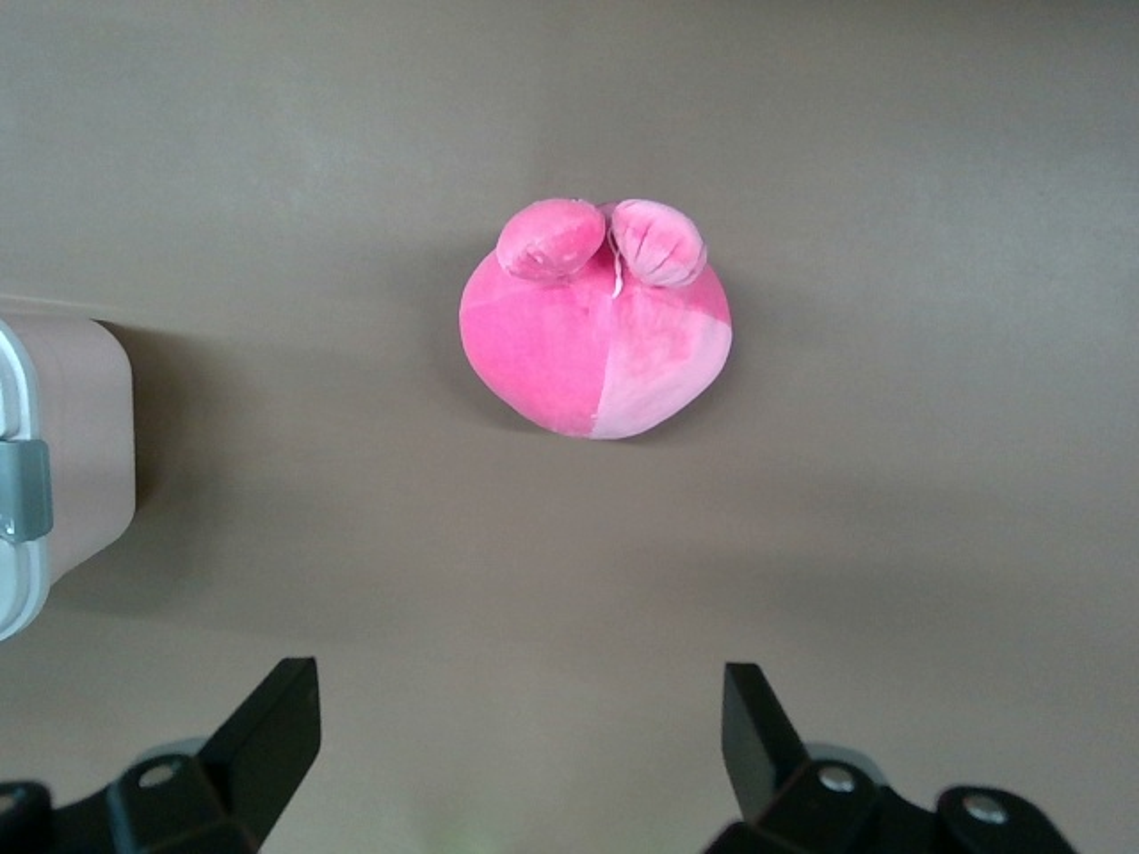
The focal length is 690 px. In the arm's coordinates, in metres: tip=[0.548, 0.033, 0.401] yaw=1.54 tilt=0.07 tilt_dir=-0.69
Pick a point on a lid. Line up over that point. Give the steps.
Lid: pixel (25, 467)
Going straight down, the gripper lands at: (573, 439)
Error right in the image ≈ -0.331 m
Error up in the image ≈ -0.004 m
Image right, in the arm's axes = (cos(yaw), sin(yaw)) = (cos(1.54), sin(1.54)) = (0.031, 1.000)
Image up, in the arm's axes = (-sin(yaw), cos(yaw)) = (-1.000, 0.031)
Move = error right × image right + error up × image up = -0.331 × (0.031, 1.000) + (-0.004) × (-1.000, 0.031) = (-0.006, -0.331) m
New position = tip + move = (0.548, 0.033) + (-0.006, -0.331) = (0.542, -0.298) m
Distance to move = √((-0.006)² + (-0.331)²) = 0.331 m
Lined up to begin with (within 0.02 m)? 0.331 ≥ 0.02, so no
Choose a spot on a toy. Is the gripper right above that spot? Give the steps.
Toy: pixel (595, 321)
Going straight down, the gripper lands at: (573, 439)
Error right in the image ≈ 0.015 m
Error up in the image ≈ 0.079 m
Image right, in the arm's axes = (cos(yaw), sin(yaw)) = (cos(1.54), sin(1.54)) = (0.031, 1.000)
Image up, in the arm's axes = (-sin(yaw), cos(yaw)) = (-1.000, 0.031)
Move = error right × image right + error up × image up = 0.015 × (0.031, 1.000) + 0.079 × (-1.000, 0.031) = (-0.079, 0.017) m
New position = tip + move = (0.548, 0.033) + (-0.079, 0.017) = (0.469, 0.050) m
Distance to move = √((-0.079)² + 0.017²) = 0.081 m
Lined up (within 0.02 m)? 0.081 ≥ 0.02, so no
